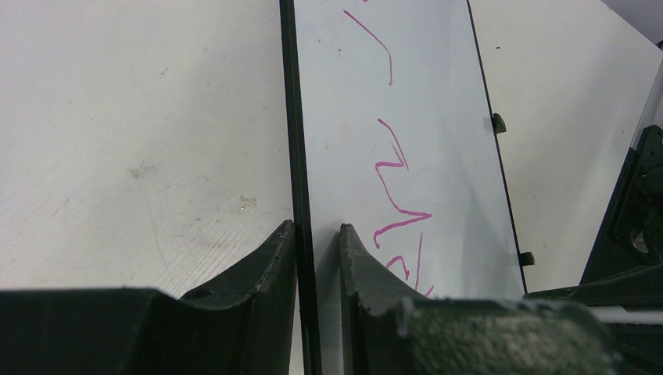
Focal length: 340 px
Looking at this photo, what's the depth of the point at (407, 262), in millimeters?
183 mm
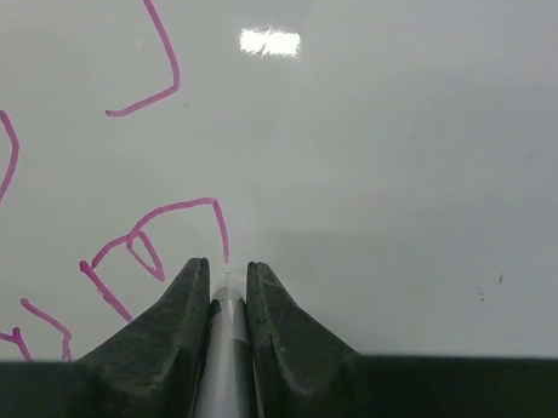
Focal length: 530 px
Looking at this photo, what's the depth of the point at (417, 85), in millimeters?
190 mm
